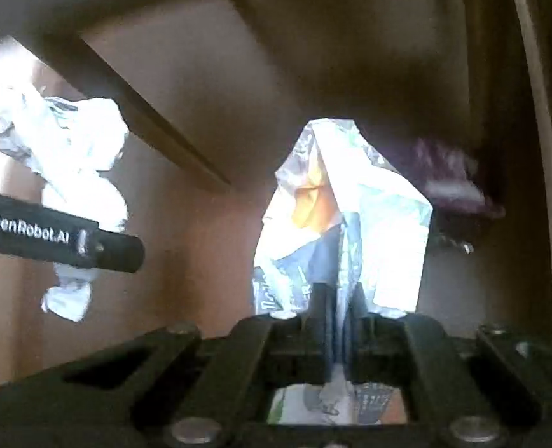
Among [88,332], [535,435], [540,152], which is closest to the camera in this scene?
[535,435]

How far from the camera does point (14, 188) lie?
0.749 metres

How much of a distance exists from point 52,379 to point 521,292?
21.20 inches

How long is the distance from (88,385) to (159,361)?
1.4 centimetres

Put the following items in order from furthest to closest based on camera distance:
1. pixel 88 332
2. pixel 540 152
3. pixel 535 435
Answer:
1. pixel 88 332
2. pixel 540 152
3. pixel 535 435

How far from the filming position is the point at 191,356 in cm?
8.7

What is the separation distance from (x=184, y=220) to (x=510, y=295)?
45.4 cm

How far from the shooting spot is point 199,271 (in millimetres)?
673

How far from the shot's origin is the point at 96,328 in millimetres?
729

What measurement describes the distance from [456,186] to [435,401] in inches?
18.50

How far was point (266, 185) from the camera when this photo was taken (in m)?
0.646

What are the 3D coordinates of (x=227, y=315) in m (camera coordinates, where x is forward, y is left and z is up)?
(0.656, 0.070, -0.128)

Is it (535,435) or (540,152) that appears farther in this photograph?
(540,152)

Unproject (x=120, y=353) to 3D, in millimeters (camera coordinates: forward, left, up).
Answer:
(84, 30, -24)

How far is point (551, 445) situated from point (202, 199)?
649 mm

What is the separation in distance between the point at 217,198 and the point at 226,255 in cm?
8.2

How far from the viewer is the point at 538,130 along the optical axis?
19.60 inches

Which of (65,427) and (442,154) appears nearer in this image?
(65,427)

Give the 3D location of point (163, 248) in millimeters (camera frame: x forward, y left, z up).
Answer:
(695, 169, -37)

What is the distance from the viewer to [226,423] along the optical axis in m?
0.063

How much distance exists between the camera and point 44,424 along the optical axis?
0.060 metres

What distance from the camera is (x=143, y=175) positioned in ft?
2.359

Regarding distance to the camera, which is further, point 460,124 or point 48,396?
point 460,124
